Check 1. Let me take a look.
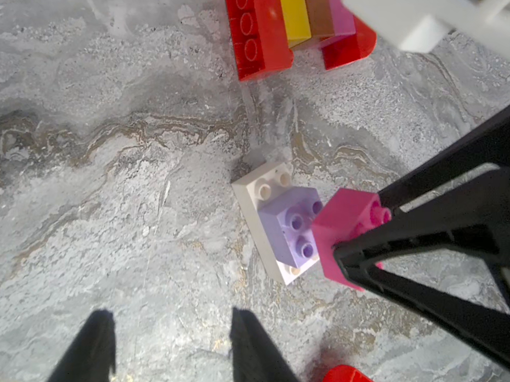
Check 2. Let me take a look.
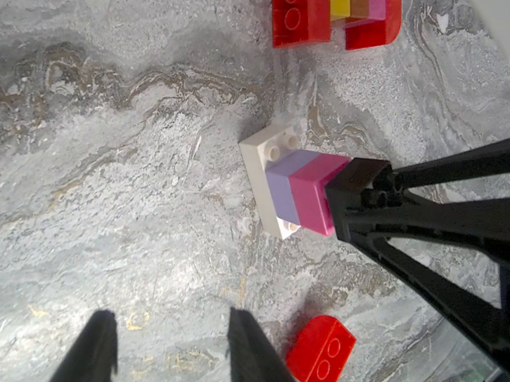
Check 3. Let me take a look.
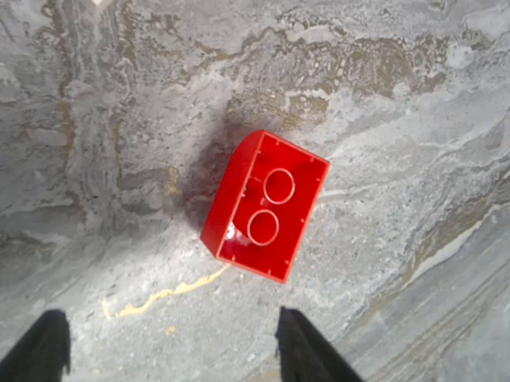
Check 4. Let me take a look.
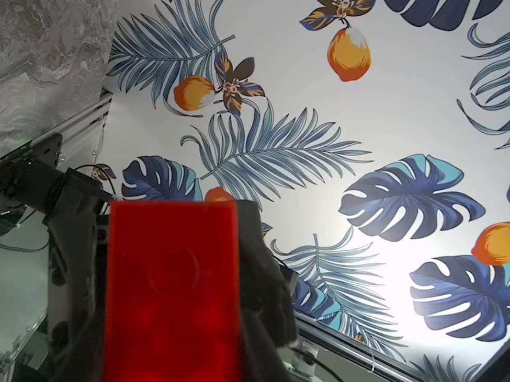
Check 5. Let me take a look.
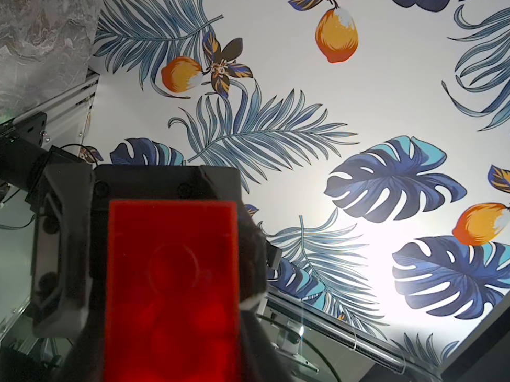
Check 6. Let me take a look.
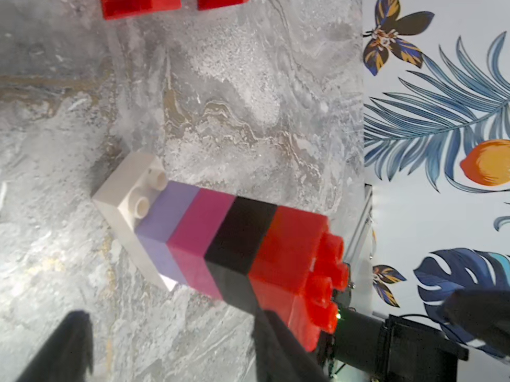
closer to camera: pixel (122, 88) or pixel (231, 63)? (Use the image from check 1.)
pixel (122, 88)
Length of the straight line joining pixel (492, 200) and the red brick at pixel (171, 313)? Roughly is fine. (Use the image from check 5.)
about 82 centimetres
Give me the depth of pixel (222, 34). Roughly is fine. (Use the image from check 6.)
about 23 centimetres
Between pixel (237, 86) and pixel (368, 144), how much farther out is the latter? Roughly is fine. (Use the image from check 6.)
about 49 centimetres
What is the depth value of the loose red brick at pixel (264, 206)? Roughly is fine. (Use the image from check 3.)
about 14 centimetres
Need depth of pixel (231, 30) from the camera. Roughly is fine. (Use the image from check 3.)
about 14 centimetres
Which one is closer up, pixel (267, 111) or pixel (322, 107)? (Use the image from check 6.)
pixel (267, 111)
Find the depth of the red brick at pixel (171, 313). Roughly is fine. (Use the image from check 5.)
about 9 centimetres
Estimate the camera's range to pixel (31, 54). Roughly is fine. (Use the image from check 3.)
about 11 centimetres
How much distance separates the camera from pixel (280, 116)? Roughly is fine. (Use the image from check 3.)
about 16 centimetres
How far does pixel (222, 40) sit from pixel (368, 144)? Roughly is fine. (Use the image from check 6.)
about 56 centimetres
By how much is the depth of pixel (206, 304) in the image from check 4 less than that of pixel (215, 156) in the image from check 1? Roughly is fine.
13 centimetres
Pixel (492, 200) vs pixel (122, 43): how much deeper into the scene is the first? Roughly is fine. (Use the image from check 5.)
about 12 centimetres
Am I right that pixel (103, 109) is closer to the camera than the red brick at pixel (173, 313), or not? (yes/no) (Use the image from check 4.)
no
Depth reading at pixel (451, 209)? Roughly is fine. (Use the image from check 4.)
about 78 centimetres
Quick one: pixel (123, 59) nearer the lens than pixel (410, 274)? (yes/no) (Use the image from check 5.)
yes
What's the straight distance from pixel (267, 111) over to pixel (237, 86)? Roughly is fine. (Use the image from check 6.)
about 6 centimetres
